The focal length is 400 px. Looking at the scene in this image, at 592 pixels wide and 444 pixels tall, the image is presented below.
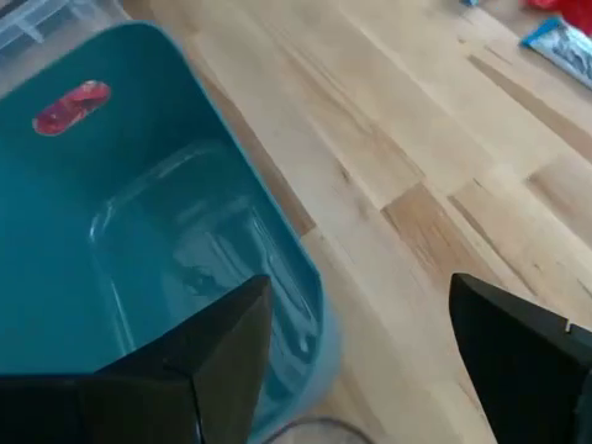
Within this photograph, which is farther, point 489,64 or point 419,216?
point 489,64

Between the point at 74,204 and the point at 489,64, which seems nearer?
the point at 489,64

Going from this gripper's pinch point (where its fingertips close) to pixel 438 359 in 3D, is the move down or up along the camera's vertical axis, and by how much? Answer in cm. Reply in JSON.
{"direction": "down", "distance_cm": 6.7}

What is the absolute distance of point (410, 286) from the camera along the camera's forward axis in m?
0.267

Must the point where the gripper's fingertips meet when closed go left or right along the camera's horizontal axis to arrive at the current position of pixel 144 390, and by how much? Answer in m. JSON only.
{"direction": "left", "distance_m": 0.037}

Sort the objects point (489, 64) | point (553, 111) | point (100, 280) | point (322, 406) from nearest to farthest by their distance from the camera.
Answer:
point (322, 406) < point (553, 111) < point (489, 64) < point (100, 280)

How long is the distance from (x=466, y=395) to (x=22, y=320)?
0.283 metres

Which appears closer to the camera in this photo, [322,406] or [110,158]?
[322,406]

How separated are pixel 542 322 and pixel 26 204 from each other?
1.175 feet

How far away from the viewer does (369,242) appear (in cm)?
28.9

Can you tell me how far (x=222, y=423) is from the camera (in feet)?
0.235

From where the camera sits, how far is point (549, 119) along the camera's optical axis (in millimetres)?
278

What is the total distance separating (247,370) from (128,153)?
31.3 cm

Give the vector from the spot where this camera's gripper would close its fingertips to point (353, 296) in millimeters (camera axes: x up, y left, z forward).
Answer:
(-33, -21, 170)

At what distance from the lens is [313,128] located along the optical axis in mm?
344

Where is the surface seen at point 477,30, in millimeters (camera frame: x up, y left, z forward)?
(163, -155, 327)

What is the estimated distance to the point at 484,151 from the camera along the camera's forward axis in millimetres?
285

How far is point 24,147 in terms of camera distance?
311 mm

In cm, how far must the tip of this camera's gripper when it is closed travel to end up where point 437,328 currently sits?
16.8

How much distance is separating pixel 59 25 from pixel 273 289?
0.229m

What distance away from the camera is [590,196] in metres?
0.249

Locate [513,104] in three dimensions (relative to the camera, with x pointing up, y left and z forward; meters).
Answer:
(0.090, -0.166, 0.291)

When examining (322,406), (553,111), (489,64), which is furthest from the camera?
(489,64)

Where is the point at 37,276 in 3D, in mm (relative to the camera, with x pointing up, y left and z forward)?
(-40, 187, 305)

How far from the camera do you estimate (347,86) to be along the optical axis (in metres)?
0.350

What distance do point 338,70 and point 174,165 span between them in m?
0.171

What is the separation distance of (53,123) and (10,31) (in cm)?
6.5
